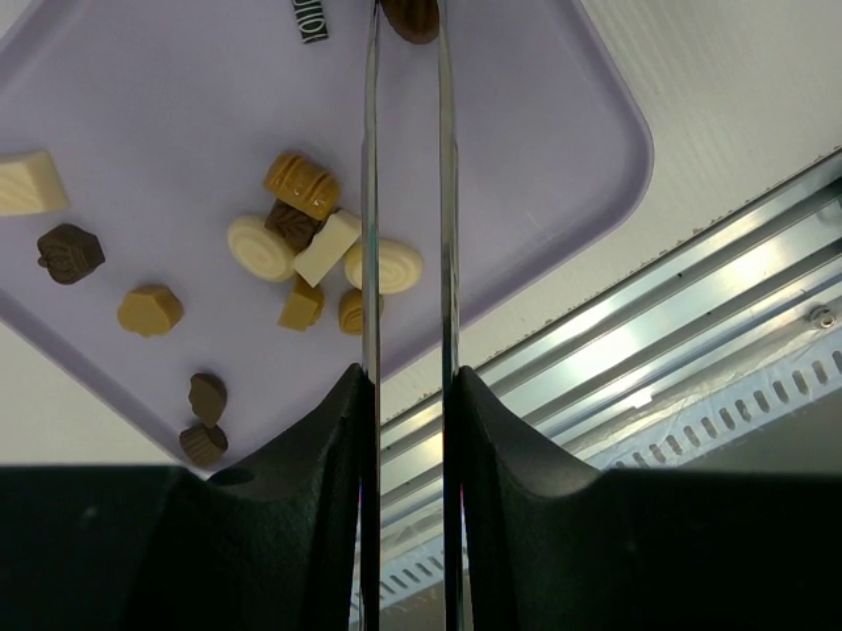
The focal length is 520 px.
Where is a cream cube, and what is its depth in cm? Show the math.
Location: (30, 183)
Edge pixels: (26, 153), (35, 213)
Apparent size = √((35 − 26)² + (213 − 153)²) = 61 px
True size ≈ 2.6 cm
Distance = focal length × true size / apparent size = 520 × 2.6 / 61 = 22.2 cm
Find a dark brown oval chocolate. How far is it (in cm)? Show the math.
Location: (208, 395)
Edge pixels: (207, 373), (207, 426)
Apparent size = 426 − 373 = 53 px
True size ≈ 3.1 cm
Distance = focal length × true size / apparent size = 520 × 3.1 / 53 = 30.4 cm
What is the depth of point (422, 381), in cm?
29.4
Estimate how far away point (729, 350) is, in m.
0.280
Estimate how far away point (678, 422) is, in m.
0.301
